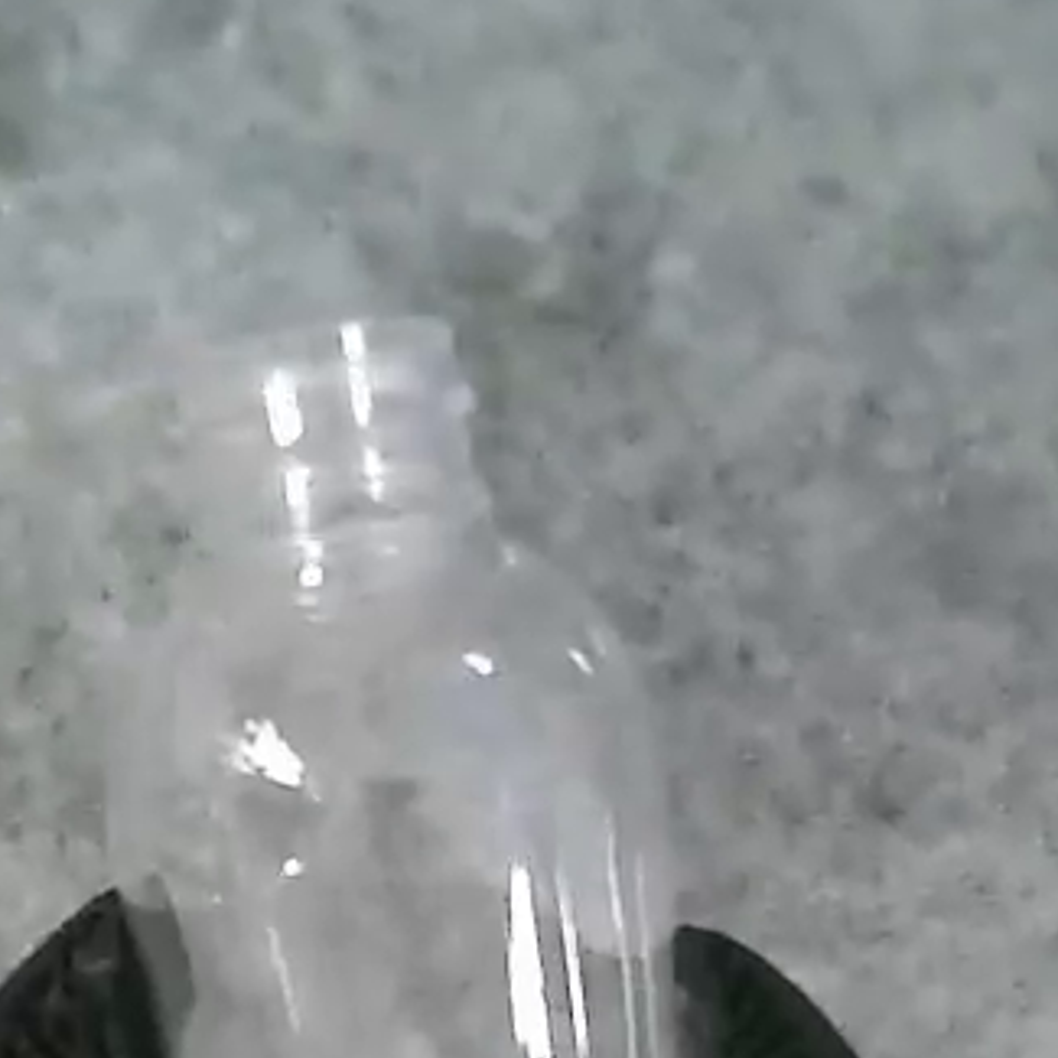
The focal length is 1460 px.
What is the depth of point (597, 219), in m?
0.11
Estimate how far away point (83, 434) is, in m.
0.12
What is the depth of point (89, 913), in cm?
12.4
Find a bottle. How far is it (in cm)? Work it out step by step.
Pixel: (392, 857)
Opposite edges: (137, 932), (667, 899)
Apparent span = √((667 − 137)² + (932 − 899)²) = 531 px
True span ≈ 4.7 cm
Depth = focal length × true span ÷ apparent span = 1460 × 4.7 ÷ 531 = 12.9 cm
